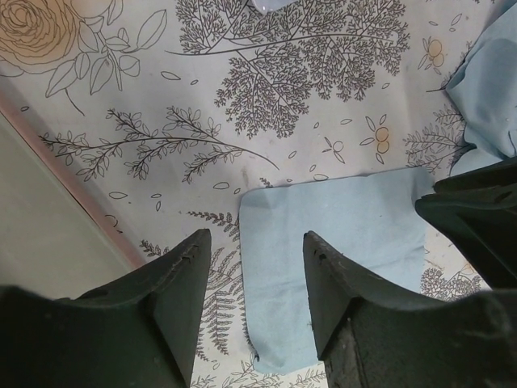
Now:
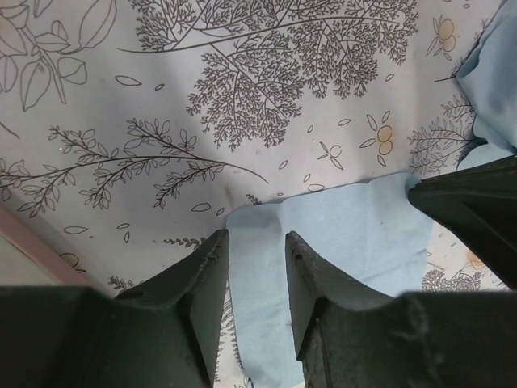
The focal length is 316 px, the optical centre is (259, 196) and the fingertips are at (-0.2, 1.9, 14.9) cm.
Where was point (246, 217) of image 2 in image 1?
[258, 198]
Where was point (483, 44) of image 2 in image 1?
[468, 62]
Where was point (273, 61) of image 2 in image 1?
[286, 67]
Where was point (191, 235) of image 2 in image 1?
[211, 210]
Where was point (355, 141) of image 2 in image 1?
[355, 139]
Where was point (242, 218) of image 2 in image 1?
[254, 199]
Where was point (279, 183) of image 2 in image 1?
[288, 171]
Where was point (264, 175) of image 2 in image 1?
[276, 162]
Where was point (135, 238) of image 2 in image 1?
[165, 207]
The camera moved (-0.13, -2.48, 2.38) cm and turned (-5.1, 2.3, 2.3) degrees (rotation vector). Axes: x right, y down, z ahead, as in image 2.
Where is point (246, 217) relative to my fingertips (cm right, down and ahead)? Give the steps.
In image 1: (258, 198)
Lens distortion: small
Corrected for the turn = (258, 198) rotated by (5.1, -2.3, -2.3) degrees = (245, 170)
Shift in y = 170 - 217 = -47 px
Pixels from centre = 170 - 196 = -26 px
Depth = (focal length * move down - pixels from centre * move ahead) / shift = (316 * (-2.48) - (-26) * 2.38) / (-47) = (-783.68 - (-61.88)) / (-47) = -721.8 / (-47) = 15.4 cm
Right of the camera = (x - centre x) * depth / focal length = (246 - 259) * 15.4 / 316 = -0.6 cm
Down from the camera = (y - centre y) * depth / focal length = (217 - 196) * 15.4 / 316 = 1.0 cm
Offset = (right, down, depth) - fingertips = (-0.6, 1.0, 15.4) - (-0.2, 1.9, 14.9) = (-0.4, -0.9, 0.5) cm
If I closed now, would that point be between the fingertips? maybe
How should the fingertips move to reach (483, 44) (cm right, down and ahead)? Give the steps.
In image 1: (468, 62)
Lens distortion: small
Corrected for the turn = (468, 62) rotated by (5.1, -2.3, -2.3) degrees = (453, 23)
Shift in x = 453 - 483 = -30 px
Pixels from centre = 453 - 259 = 194 px
Depth = (focal length * move right - pixels from centre * move ahead) / shift = (316 * (-0.13) - 194 * 2.38) / (-30) = (-41.08 - 461.72) / (-30) = -502.8 / (-30) = 16.8 cm
Right of the camera ≈ 12.1 cm
Down from the camera ≈ -8.2 cm
Offset = (right, down, depth) - fingertips = (12.1, -8.2, 16.8) - (-0.2, 1.9, 14.9) = (12.3, -10.1, 1.9) cm
If I closed now, would that point be between the fingertips? no
